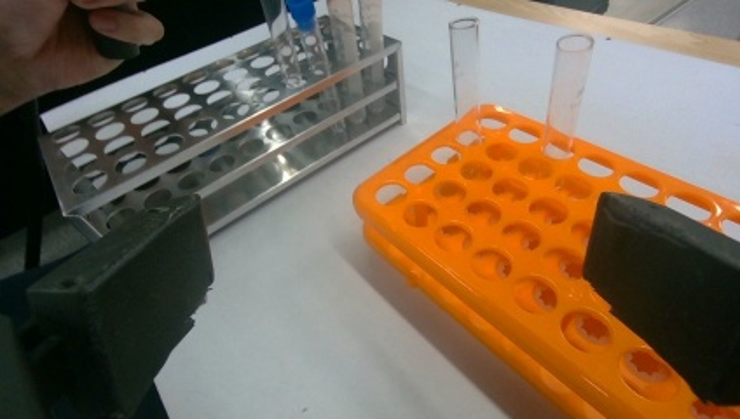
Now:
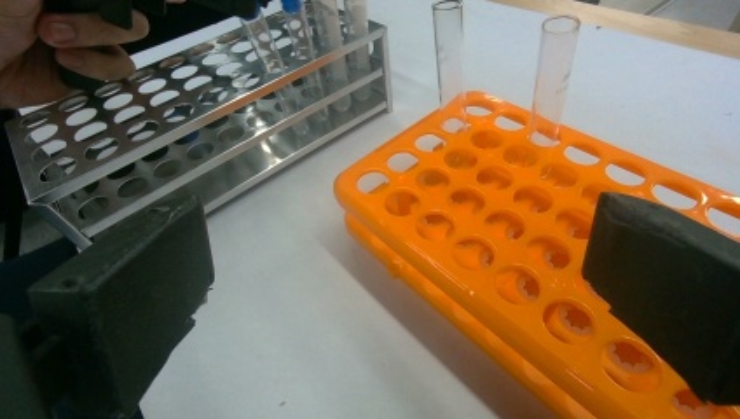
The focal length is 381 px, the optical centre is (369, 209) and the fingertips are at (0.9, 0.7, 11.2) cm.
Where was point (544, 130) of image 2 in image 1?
[557, 143]
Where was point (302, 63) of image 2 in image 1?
[320, 78]
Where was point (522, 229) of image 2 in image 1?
[538, 240]
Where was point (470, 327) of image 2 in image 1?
[488, 335]
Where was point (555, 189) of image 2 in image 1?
[570, 200]
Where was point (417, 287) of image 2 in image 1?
[435, 295]
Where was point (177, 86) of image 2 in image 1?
[199, 101]
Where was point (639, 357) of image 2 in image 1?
[656, 366]
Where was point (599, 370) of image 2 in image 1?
[617, 379]
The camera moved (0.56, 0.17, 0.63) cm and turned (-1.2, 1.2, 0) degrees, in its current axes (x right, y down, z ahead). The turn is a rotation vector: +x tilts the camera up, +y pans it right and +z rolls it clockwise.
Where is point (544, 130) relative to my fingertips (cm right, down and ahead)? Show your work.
Match in image 1: (557, 143)
Lens distortion: small
Corrected for the turn = (557, 143) rotated by (1.2, -1.2, 0) degrees = (548, 135)
Disparity in y = 135 - 130 = 5 px, too small to triangulate
Depth ≈ 20.6 cm
Right of the camera = (x - centre x) × depth / focal length = (544 - 369) × 20.6 / 381 = 9.5 cm
Down from the camera = (y - centre y) × depth / focal length = (130 - 209) × 20.6 / 381 = -4.3 cm
Offset = (right, down, depth) - fingertips = (9.5, -4.3, 20.6) - (0.9, 0.7, 11.2) = (8.6, -5.0, 9.4) cm
Between the fingers? no
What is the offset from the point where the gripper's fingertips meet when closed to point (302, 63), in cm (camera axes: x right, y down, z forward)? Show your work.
Match in image 1: (320, 78)
Lens distortion: small
Corrected for the turn = (320, 78) rotated by (1.2, -1.2, 0) degrees = (311, 69)
Disparity in x = 311 - 302 = 9 px, too small to triangulate
Depth ≈ 25.3 cm
Right of the camera = (x - centre x) × depth / focal length = (302 - 369) × 25.3 / 381 = -4.4 cm
Down from the camera = (y - centre y) × depth / focal length = (63 - 209) × 25.3 / 381 = -9.7 cm
Offset = (right, down, depth) - fingertips = (-4.4, -9.7, 25.3) - (0.9, 0.7, 11.2) = (-5.3, -10.4, 14.1) cm
Between the fingers? no
